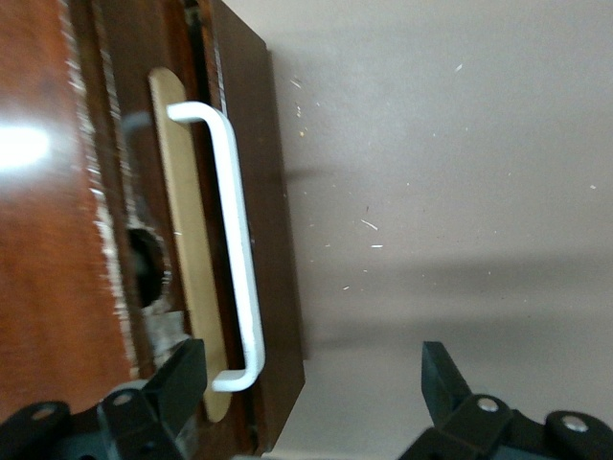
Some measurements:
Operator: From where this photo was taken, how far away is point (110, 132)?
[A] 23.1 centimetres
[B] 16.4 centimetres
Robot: B
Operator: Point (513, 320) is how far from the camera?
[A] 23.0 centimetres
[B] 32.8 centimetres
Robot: B
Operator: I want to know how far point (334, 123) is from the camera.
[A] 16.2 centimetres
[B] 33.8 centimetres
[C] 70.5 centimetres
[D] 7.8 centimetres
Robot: B
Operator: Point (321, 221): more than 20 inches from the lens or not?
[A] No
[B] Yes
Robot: A
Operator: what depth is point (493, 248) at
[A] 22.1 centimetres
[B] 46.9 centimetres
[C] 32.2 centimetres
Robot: C
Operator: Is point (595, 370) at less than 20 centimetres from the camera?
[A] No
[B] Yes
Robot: A
